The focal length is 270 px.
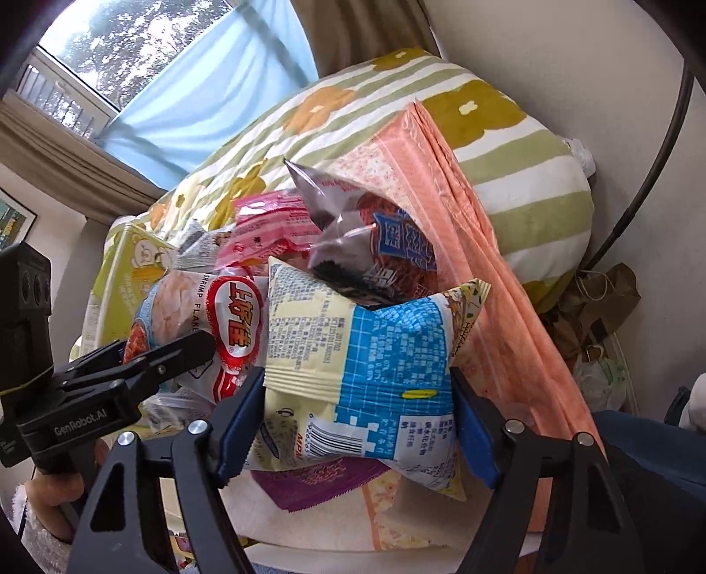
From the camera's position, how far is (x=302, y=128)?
0.759 meters

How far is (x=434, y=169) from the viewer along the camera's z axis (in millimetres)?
191

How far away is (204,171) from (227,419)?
4.111ft

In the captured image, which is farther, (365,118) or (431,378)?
(365,118)

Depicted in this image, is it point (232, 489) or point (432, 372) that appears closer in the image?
point (432, 372)

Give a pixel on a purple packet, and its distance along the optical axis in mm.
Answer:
(309, 481), 163 mm

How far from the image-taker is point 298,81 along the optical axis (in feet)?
3.445

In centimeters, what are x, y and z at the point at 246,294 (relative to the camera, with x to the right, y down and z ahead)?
(-6.5, -0.5, 15.5)

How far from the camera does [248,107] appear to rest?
1100 mm

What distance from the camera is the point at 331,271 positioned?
0.135m

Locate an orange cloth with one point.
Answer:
[515, 331]

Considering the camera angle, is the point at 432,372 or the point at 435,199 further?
the point at 435,199

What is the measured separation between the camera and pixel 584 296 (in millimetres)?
441

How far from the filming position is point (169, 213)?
0.999m

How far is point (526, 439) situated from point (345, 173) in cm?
31.4

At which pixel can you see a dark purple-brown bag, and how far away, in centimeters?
(366, 247), 13.2 centimeters

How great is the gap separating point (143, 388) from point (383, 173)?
0.933 feet

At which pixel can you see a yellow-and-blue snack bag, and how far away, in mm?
(362, 375), 92 mm

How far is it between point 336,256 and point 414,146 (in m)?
0.210

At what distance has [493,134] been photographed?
415 mm

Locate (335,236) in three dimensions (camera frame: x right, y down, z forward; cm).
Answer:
(-1.0, -3.4, 13.8)
